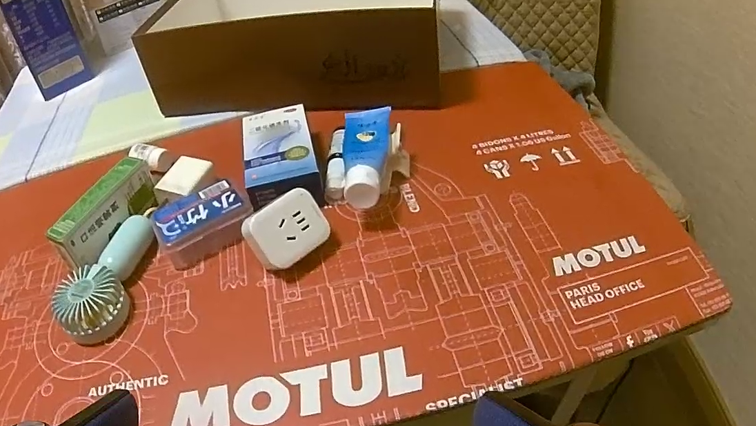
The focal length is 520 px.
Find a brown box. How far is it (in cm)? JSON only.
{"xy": [327, 29], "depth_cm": 48.1}
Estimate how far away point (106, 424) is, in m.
0.106
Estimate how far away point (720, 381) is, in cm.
86.2
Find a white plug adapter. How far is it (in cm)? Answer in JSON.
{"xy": [290, 228], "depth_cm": 40.0}
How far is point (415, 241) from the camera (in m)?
0.416
